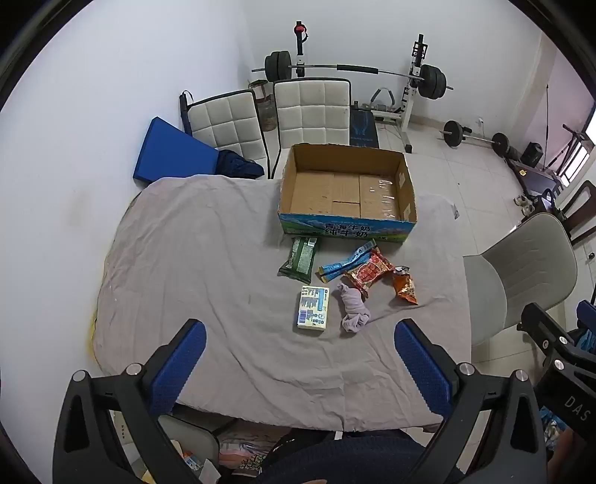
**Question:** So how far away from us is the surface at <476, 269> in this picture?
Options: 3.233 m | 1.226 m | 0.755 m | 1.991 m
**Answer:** 0.755 m

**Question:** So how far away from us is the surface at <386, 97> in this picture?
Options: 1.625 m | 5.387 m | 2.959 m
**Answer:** 1.625 m

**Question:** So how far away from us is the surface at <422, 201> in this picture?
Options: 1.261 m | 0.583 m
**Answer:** 0.583 m

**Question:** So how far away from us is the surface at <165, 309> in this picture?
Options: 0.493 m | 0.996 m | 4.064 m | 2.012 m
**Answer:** 0.493 m

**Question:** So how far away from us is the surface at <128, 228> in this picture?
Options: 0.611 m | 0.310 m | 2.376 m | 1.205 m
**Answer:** 0.611 m

